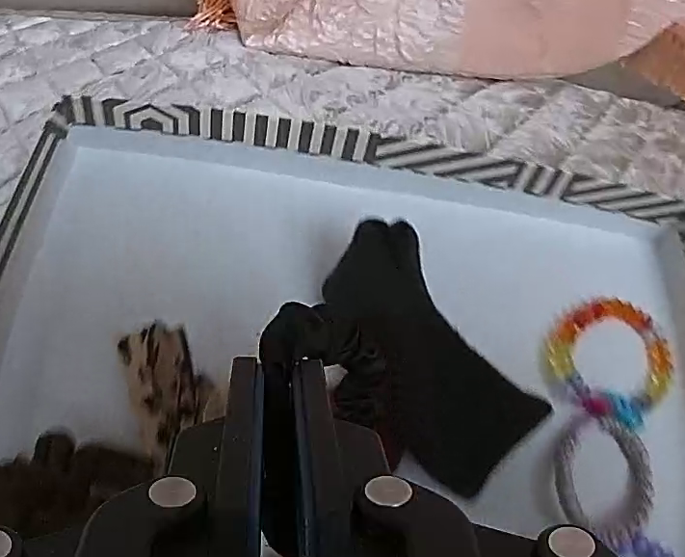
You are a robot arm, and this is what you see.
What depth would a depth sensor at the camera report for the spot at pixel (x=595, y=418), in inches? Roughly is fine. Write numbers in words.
ten inches
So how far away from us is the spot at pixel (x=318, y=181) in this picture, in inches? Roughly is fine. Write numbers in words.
eleven inches
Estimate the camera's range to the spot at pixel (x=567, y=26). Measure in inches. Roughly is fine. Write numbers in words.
twelve inches
